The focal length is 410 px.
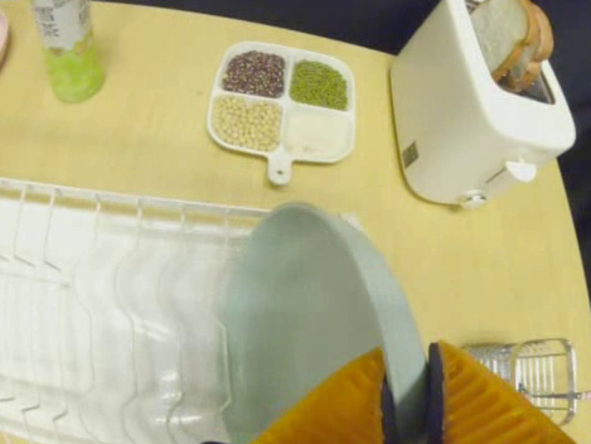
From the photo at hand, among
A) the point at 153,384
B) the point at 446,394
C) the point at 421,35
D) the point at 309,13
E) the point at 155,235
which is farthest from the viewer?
the point at 309,13

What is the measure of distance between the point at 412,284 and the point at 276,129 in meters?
0.240

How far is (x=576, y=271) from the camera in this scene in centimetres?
46.2

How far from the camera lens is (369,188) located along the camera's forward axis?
0.449 m

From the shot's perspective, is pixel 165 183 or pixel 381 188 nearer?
pixel 165 183

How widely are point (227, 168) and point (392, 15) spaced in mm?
361

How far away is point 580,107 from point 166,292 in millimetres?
860

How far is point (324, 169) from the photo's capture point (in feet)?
1.460

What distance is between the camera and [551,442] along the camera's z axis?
2.68 inches

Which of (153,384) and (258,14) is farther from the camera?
(258,14)

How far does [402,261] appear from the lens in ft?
1.388

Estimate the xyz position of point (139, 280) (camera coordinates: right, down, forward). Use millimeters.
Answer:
(-142, 59, 337)

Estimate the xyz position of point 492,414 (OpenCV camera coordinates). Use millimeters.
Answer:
(46, 60, 86)

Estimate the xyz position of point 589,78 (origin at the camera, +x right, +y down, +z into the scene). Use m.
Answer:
(0.550, -0.321, 0.587)

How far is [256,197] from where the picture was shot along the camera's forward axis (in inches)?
16.10

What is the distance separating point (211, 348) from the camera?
0.332 m

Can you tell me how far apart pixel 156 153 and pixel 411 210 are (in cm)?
29.0

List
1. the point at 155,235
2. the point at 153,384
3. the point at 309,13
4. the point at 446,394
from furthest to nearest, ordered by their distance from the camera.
the point at 309,13, the point at 155,235, the point at 153,384, the point at 446,394

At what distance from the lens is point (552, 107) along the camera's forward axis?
33.4 cm

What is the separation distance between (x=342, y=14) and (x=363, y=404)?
580 mm

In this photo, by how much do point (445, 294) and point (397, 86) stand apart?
0.301 metres

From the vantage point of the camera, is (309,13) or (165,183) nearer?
(165,183)

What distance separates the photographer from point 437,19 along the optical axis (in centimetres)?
38.7
